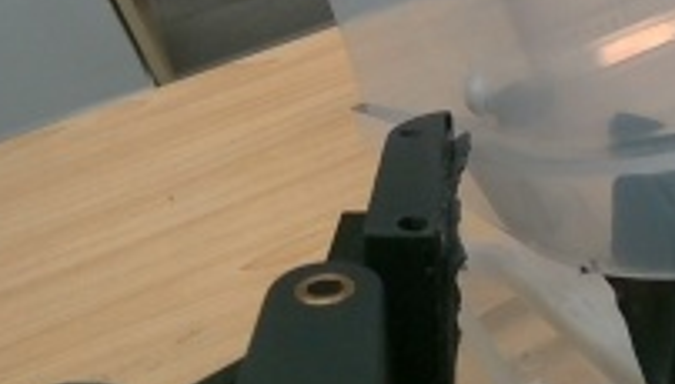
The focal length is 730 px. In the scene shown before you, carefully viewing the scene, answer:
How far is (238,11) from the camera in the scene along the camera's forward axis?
176.8 centimetres

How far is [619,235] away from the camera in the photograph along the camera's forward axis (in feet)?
0.256

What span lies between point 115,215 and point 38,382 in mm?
96

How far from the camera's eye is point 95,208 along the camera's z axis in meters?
0.409

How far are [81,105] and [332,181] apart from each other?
119.8cm

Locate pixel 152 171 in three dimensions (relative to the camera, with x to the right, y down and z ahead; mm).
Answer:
(-99, -12, 420)

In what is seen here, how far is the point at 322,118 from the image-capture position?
16.53 inches

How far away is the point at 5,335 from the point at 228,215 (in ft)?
0.359

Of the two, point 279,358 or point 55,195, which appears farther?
point 55,195

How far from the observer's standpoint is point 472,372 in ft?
0.916

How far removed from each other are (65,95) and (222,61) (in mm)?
333

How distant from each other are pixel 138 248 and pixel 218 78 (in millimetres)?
141

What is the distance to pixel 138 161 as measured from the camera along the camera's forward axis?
43.0cm

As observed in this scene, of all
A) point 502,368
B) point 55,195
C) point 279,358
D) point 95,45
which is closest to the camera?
point 279,358

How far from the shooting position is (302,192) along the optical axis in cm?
38.0

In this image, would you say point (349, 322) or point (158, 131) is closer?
point (349, 322)

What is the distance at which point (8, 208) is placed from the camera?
1.400 feet

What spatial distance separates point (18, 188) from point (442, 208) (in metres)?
0.401

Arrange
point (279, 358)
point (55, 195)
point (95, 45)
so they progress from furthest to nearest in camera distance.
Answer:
point (95, 45), point (55, 195), point (279, 358)

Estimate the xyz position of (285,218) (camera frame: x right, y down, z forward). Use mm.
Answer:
(-24, 13, 368)

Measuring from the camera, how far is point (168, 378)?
0.317 meters

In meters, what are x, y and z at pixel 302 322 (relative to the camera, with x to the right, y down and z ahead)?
(-0.003, 0.012, 0.068)
